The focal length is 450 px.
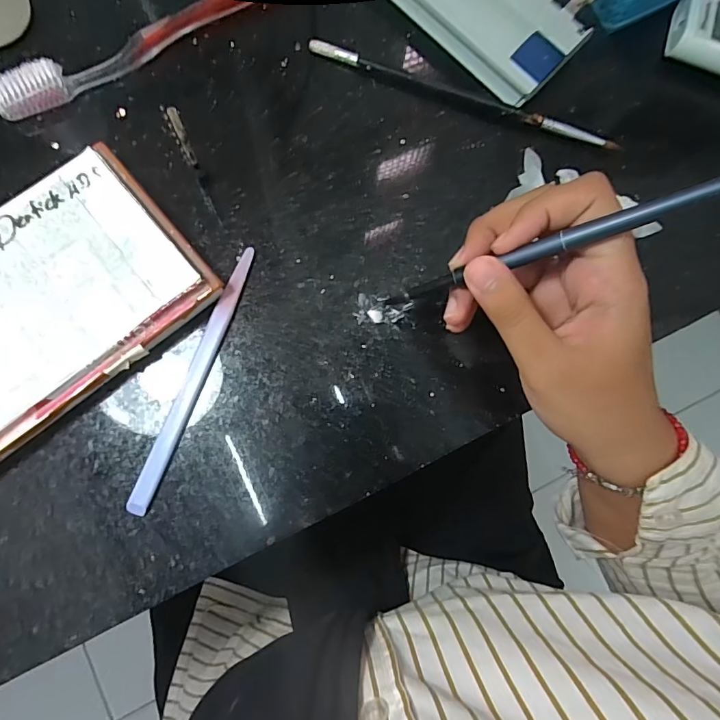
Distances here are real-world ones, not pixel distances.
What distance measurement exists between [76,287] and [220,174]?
94mm

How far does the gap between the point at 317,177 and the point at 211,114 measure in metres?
0.07

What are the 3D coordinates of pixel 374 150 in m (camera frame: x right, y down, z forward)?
(0.008, -0.117, 0.250)

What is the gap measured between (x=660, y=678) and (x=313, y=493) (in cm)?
15.7

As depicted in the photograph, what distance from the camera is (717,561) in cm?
23.2

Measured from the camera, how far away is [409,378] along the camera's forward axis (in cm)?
23.3

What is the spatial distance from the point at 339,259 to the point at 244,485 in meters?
0.13

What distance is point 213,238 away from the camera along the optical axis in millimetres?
237

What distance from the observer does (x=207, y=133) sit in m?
0.25

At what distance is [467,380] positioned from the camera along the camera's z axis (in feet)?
0.78

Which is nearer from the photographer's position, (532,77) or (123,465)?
(123,465)

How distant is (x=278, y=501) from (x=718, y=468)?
21.0 cm

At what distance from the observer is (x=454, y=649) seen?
0.21 metres

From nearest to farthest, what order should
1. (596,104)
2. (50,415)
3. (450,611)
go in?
(50,415), (450,611), (596,104)

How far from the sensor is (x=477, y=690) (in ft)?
0.62

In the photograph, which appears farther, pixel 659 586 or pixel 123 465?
pixel 659 586

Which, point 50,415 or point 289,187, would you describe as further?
point 289,187

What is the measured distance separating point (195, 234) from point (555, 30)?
0.23 m

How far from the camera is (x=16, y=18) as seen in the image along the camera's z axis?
0.780ft

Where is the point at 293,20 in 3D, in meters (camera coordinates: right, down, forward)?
(-0.038, -0.196, 0.257)

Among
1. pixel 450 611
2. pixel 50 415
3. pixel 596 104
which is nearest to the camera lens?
pixel 50 415

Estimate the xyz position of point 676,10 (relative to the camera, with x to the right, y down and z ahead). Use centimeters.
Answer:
(21.5, -23.7, 30.4)

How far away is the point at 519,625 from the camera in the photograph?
210 millimetres
